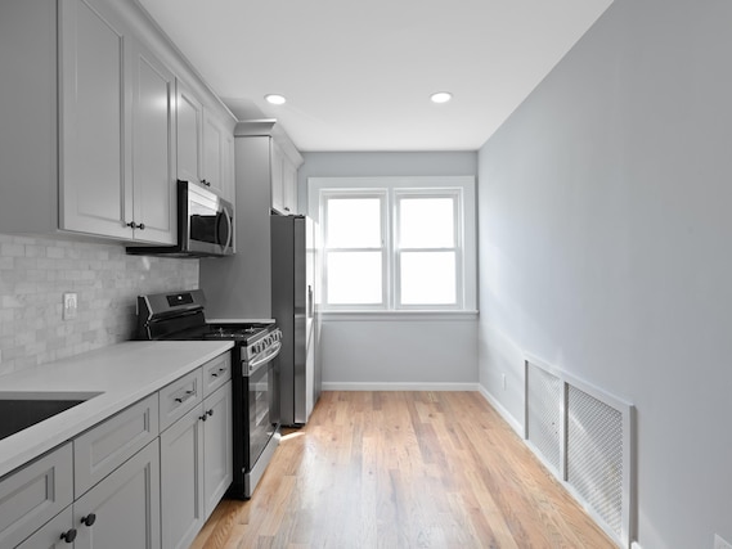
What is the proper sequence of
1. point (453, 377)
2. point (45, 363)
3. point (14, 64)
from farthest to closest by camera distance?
point (453, 377) → point (45, 363) → point (14, 64)

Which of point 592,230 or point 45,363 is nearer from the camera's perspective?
point 45,363

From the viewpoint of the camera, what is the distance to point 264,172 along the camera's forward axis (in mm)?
3470

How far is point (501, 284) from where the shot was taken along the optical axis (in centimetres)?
390

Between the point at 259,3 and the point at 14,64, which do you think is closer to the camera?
the point at 14,64

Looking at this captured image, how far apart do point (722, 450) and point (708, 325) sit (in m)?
0.40

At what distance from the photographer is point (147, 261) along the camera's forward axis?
2.73 metres

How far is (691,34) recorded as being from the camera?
1614 mm

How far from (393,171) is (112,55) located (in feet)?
10.2

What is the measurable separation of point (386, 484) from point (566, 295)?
151cm

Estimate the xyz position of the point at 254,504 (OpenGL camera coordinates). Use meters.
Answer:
(-0.60, -1.22, -2.38)

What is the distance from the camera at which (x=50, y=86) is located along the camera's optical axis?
1.54m

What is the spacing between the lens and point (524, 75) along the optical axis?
288cm

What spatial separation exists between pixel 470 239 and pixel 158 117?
10.5 feet

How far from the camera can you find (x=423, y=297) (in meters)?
4.72

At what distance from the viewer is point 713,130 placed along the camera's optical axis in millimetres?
1515

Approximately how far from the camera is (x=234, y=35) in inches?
92.9

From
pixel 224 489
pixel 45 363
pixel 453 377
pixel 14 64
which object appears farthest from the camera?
pixel 453 377

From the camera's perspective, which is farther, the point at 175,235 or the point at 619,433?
the point at 175,235

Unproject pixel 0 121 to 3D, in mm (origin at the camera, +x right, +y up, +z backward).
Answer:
(-1270, 532, -1539)

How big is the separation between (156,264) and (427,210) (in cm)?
281

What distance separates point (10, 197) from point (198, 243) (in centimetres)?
111

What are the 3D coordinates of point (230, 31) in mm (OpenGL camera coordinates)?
(-700, 1259, -2319)
